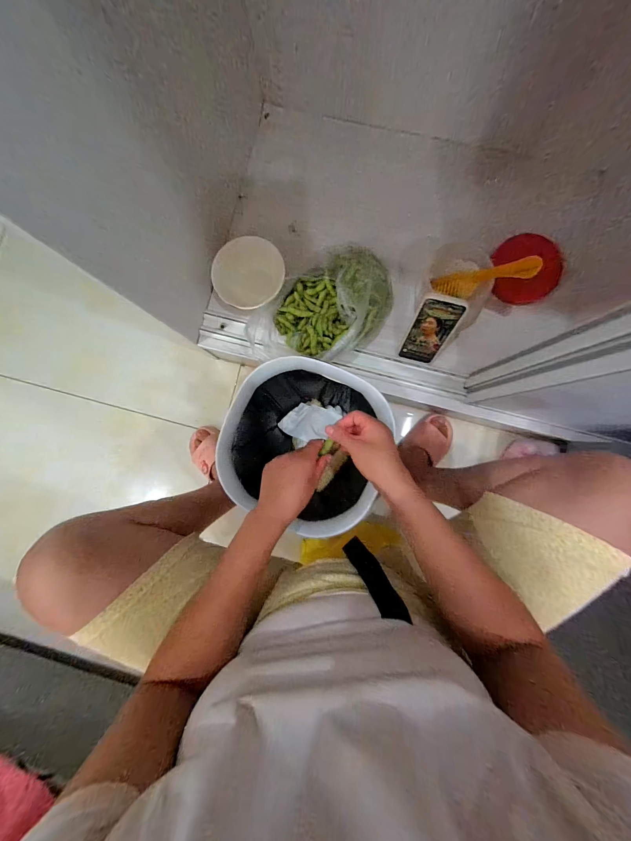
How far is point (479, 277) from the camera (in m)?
0.496
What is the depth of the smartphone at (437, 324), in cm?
55.6
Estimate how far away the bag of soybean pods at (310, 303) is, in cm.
59.7
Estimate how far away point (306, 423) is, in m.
0.611
